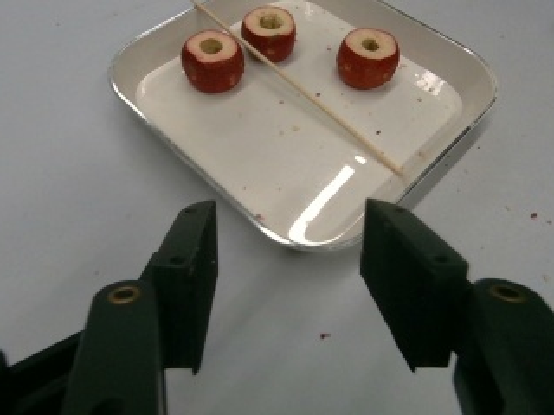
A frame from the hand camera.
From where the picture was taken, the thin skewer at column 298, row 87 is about 19.8 cm away.
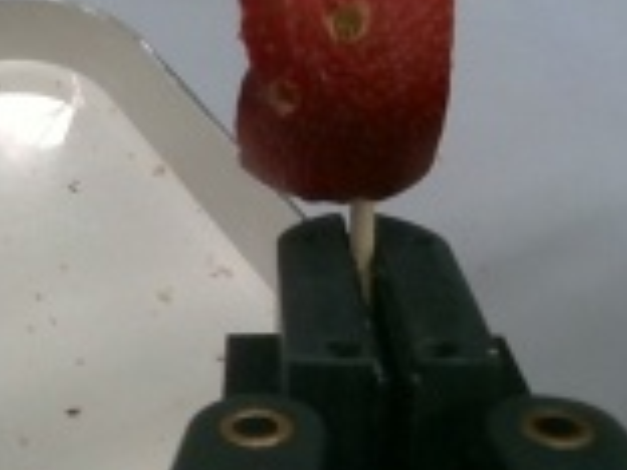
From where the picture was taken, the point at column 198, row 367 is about 18.3 cm away.
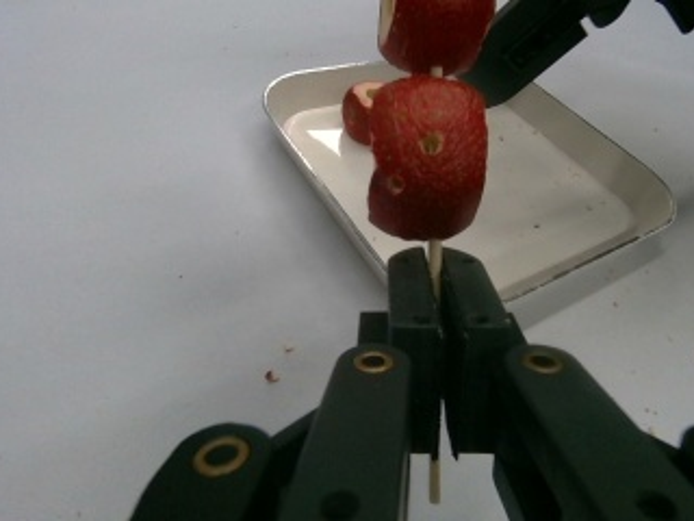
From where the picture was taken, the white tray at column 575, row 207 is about 21.0 cm away.
